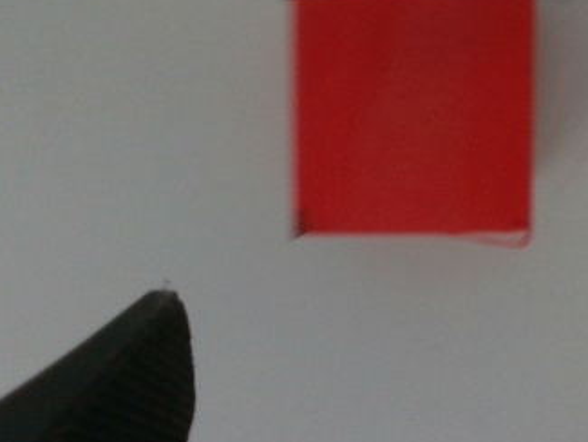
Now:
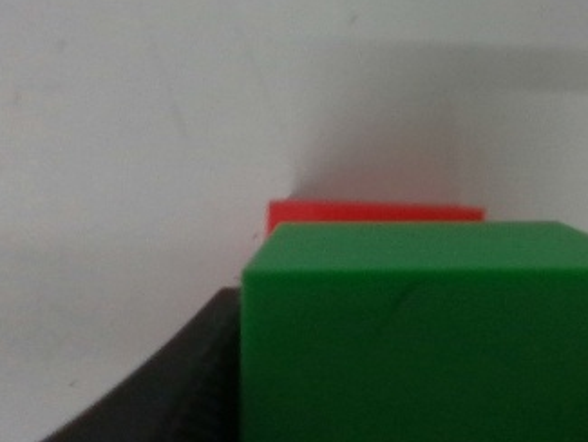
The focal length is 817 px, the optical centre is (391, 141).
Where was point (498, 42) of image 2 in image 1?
out of view
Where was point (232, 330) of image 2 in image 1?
on the gripper
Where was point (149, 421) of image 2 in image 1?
on the gripper
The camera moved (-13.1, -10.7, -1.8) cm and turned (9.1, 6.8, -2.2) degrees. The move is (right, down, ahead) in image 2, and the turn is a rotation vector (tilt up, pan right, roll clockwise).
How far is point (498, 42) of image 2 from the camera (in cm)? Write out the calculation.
In image 1: out of view, so can't triangulate
Depth by eye ≈ 24.0 cm
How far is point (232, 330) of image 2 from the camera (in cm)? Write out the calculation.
In image 1: it moves with the camera, so can't triangulate
Depth by eye ≈ 10.4 cm
